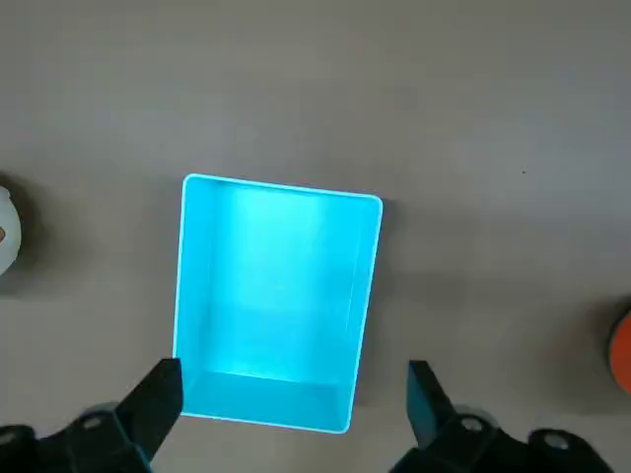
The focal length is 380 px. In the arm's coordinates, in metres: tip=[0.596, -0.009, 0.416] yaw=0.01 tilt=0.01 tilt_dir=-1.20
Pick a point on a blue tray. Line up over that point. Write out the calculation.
Blue tray: at (274, 270)
Where the gripper would land: (314, 237)
Offset right in the picture ≈ -0.061 m
Offset up in the picture ≈ -0.050 m
Picture right, in the arm's axes = (cos(yaw), sin(yaw)) = (cos(0.01), sin(0.01)) = (1.000, 0.010)
Picture up, in the arm's axes = (-sin(yaw), cos(yaw)) = (-0.010, 1.000)
Move = offset right × picture right + offset up × picture up = -0.061 × (1.000, 0.010) + (-0.050) × (-0.010, 1.000) = (-0.060, -0.051) m
New position = tip + move = (0.596, -0.009) + (-0.060, -0.051) = (0.536, -0.060) m
Length of the move = √((-0.060)² + (-0.051)²) = 0.079 m
Lined up before the move (within 0.02 m)? 0.079 ≥ 0.02, so no
